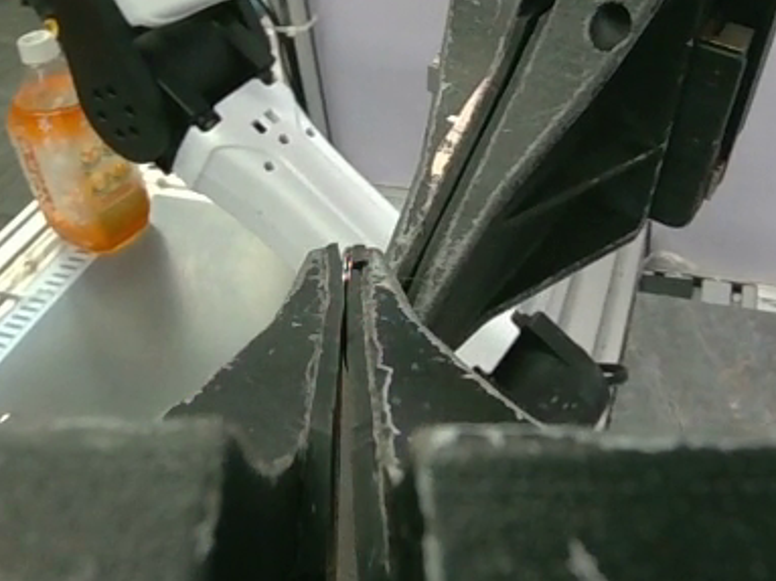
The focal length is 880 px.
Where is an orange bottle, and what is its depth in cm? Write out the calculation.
Location: (90, 189)
Endpoints: (22, 84), (123, 245)
Apparent span = sqrt((123 - 22)**2 + (245 - 84)**2) = 190 px
Actual span ~ 16.8 cm
Depth = focal length * actual span / apparent span = 880 * 16.8 / 190 = 77.8 cm
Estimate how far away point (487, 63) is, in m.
0.172
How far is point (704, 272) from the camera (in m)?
0.712
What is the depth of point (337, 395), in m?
0.088
